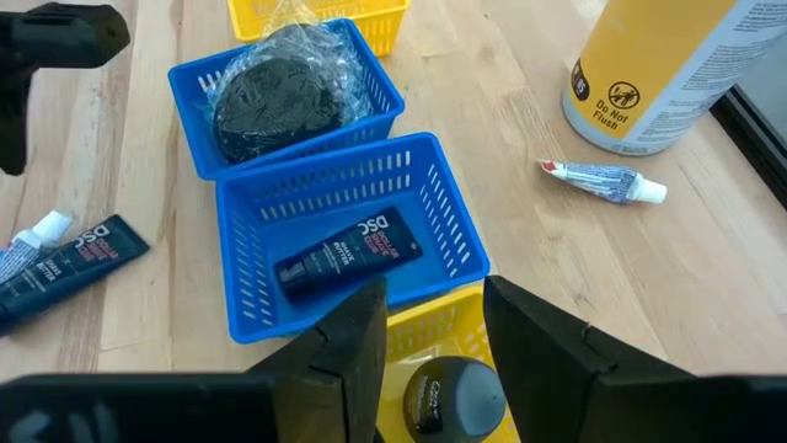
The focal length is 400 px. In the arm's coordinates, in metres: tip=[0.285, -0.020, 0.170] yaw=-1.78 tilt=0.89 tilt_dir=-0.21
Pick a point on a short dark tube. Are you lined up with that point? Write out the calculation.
Short dark tube: at (351, 257)
Going straight down, the gripper lands at: (414, 371)
Gap right in the image ≈ -0.041 m
Gap up in the image ≈ 0.080 m
Image right, in the arm's axes = (cos(yaw), sin(yaw)) = (cos(-1.78), sin(-1.78)) = (-0.208, -0.978)
Image up, in the arm's axes = (-sin(yaw), cos(yaw)) = (0.978, -0.208)
Move = gap right × image right + gap up × image up = -0.041 × (-0.208, -0.978) + 0.080 × (0.978, -0.208) = (0.087, 0.023) m
New position = tip + move = (0.285, -0.020) + (0.087, 0.023) = (0.372, 0.003) m
Length of the move = √(0.087² + 0.023²) = 0.090 m
Lined up (within 0.02 m)? 0.090 ≥ 0.02, so no
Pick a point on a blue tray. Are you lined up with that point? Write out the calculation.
Blue tray: at (357, 215)
Going straight down, the gripper lands at: (414, 371)
Gap right in the image ≈ -0.040 m
Gap up in the image ≈ 0.123 m
Image right, in the arm's axes = (cos(yaw), sin(yaw)) = (cos(-1.78), sin(-1.78)) = (-0.208, -0.978)
Image up, in the arm's axes = (-sin(yaw), cos(yaw)) = (0.978, -0.208)
Move = gap right × image right + gap up × image up = -0.040 × (-0.208, -0.978) + 0.123 × (0.978, -0.208) = (0.129, 0.014) m
New position = tip + move = (0.285, -0.020) + (0.129, 0.014) = (0.414, -0.006) m
Length of the move = √(0.129² + 0.014²) = 0.130 m
Lined up (within 0.02 m)? 0.130 ≥ 0.02, so no
